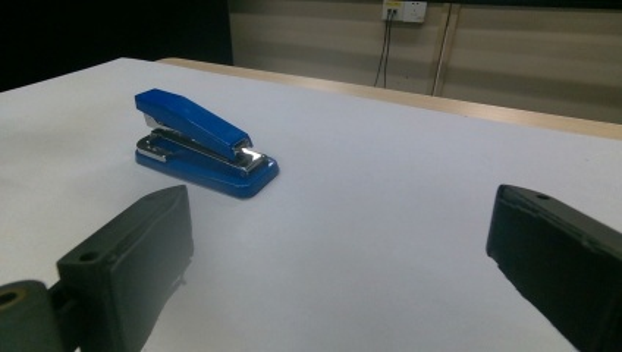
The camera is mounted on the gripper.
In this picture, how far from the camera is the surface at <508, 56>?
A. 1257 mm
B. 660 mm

A

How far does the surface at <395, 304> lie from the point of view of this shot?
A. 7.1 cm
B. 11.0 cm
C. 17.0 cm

C

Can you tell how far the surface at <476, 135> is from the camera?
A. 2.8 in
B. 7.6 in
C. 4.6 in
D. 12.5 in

D

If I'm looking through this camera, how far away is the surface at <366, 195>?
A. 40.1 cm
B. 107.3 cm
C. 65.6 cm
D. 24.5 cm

D

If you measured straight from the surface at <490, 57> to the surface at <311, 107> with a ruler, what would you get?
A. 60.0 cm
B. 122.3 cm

B

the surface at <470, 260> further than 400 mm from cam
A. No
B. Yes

A

